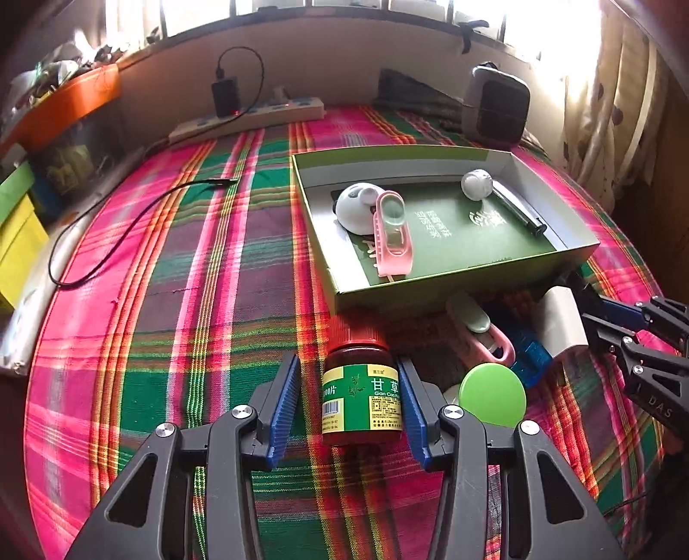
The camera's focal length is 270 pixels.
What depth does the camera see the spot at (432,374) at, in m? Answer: 0.124 metres from the camera.
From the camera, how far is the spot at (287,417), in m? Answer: The camera is 0.090 metres from the spot at (287,417).
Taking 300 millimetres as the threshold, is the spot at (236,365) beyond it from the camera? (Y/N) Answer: N
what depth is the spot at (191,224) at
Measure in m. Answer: I'd estimate 0.192 metres.
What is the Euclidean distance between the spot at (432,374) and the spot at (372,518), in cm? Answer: The distance is about 7.7 centimetres.
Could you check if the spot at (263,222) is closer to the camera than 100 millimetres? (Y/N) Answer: N
